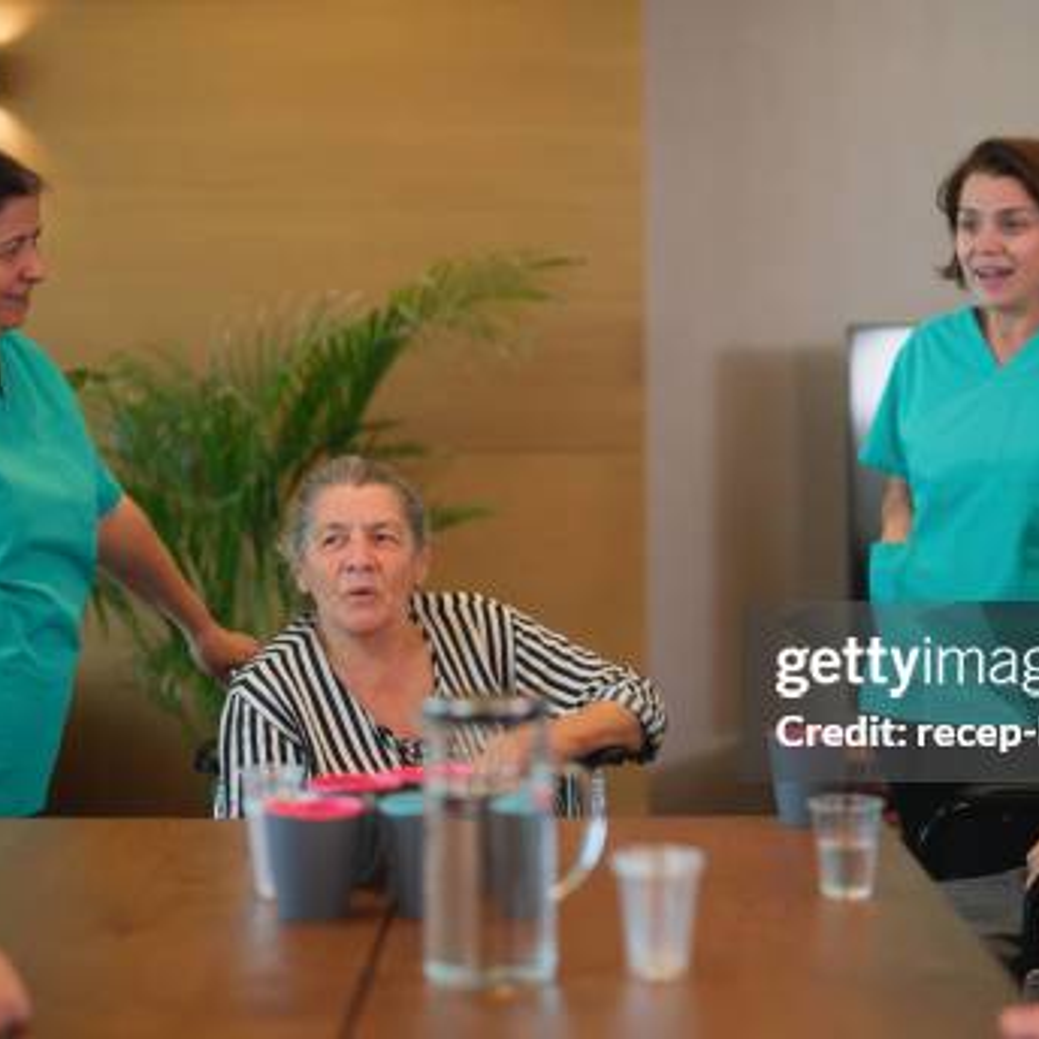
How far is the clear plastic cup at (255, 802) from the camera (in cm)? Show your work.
Opposite edges: (272, 763), (272, 900)
Actual size ≈ 12.5 cm
Size in the image = 900 - 763 = 137 px
Focal length ≈ 2120 px
Distance from the camera = focal length · actual size / size in the image = 2120 · 12.5 / 137 = 193.4 cm
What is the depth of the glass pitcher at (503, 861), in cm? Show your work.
Opposite edges: (514, 697), (514, 985)
Actual size ≈ 21.8 cm
Size in the image = 985 - 697 = 288 px
Distance from the camera = focal length · actual size / size in the image = 2120 · 21.8 / 288 = 160.5 cm
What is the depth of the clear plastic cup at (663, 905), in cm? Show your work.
Opposite edges: (657, 844), (657, 983)
Actual size ≈ 11.0 cm
Size in the image = 983 - 844 = 139 px
Distance from the camera = focal length · actual size / size in the image = 2120 · 11.0 / 139 = 167.8 cm
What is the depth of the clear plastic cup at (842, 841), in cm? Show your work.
Opposite edges: (846, 793), (846, 901)
Actual size ≈ 10.3 cm
Size in the image = 901 - 793 = 108 px
Distance from the camera = focal length · actual size / size in the image = 2120 · 10.3 / 108 = 202.2 cm
